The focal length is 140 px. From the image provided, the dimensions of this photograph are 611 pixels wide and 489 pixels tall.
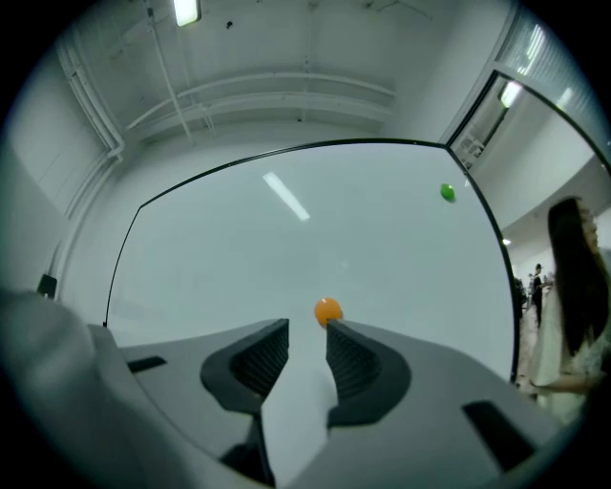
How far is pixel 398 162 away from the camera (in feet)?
0.750

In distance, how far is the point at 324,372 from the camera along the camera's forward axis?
0.131 metres

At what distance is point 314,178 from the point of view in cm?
24.7

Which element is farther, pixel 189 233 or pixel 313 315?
pixel 189 233

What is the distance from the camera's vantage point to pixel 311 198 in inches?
9.03

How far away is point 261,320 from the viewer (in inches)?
6.62

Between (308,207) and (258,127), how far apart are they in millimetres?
1978

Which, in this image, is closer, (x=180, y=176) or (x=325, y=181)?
(x=325, y=181)

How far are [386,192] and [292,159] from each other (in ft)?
0.664

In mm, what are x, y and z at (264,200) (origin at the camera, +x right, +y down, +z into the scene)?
(-75, -80, 249)

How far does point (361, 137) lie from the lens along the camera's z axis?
60.50 inches

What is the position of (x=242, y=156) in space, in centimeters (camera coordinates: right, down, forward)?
(-64.6, -88.5, 124.2)

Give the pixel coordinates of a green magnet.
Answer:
(446, 193)

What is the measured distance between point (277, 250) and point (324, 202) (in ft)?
0.339

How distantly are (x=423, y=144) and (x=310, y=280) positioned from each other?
0.391 m

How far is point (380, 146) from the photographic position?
255 millimetres

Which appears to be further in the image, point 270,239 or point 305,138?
point 305,138

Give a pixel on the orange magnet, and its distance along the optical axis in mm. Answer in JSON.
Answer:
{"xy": [327, 311], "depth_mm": 158}

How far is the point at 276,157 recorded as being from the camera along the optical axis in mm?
299
